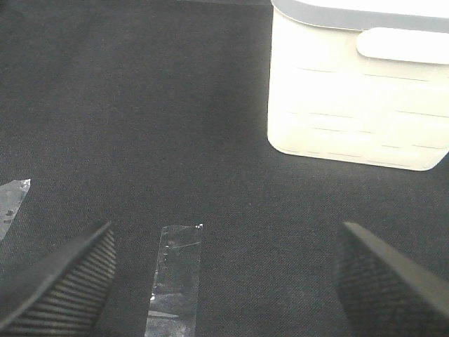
<question>wrist camera vertical offset from the tool axis to the white bin at [358, 91]</question>
<answer>0.9 centimeters up.</answer>
<question>For the next grasp on the white bin at [358, 91], shift left or shift right?
A) right
B) left</question>
<answer>A</answer>
<question>How far is the white bin at [358, 91] in front of your fingers, counting only the gripper's forward direction?
A) 23.6 centimeters
B) 43.6 centimeters
C) 80.5 centimeters
D) 12.8 centimeters</question>
<answer>A</answer>
